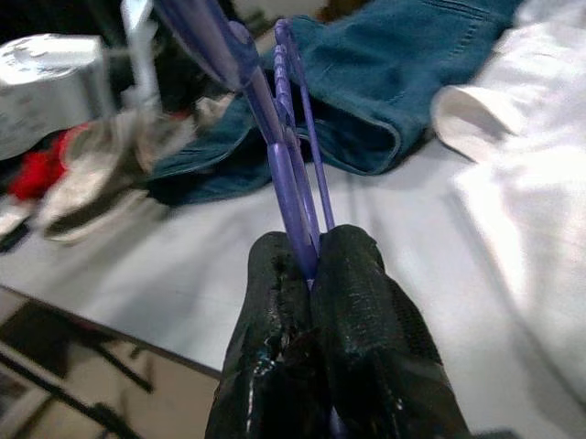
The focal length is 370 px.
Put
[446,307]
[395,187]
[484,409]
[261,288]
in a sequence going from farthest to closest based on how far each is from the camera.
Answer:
[395,187] → [446,307] → [484,409] → [261,288]

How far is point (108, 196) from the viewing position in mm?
465

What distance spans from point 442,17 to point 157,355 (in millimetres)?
391

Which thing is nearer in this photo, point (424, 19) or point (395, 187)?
point (395, 187)

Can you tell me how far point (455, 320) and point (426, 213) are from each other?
0.089 meters

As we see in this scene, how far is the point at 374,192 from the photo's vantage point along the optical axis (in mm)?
289

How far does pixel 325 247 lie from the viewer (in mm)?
81

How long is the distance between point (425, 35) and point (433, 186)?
183 millimetres

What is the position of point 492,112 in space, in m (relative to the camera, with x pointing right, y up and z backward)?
(0.131, 0.067, -0.239)

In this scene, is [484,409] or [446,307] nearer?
[484,409]

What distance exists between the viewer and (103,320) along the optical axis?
0.271m

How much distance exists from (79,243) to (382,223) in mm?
323

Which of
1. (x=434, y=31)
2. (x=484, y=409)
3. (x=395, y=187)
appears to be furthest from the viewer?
(x=434, y=31)

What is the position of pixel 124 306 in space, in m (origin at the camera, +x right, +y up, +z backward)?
(-0.124, -0.068, -0.276)

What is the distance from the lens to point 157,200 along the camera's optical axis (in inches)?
15.49

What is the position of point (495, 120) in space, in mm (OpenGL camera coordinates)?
(137, 64, -245)

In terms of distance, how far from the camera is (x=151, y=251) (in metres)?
0.329

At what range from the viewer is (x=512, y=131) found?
23.5cm

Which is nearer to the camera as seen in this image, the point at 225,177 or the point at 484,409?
the point at 484,409

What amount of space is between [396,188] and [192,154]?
20.5 centimetres

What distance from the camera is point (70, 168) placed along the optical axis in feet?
1.524

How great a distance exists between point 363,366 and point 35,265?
44.1 cm

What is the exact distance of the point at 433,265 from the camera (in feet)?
0.697
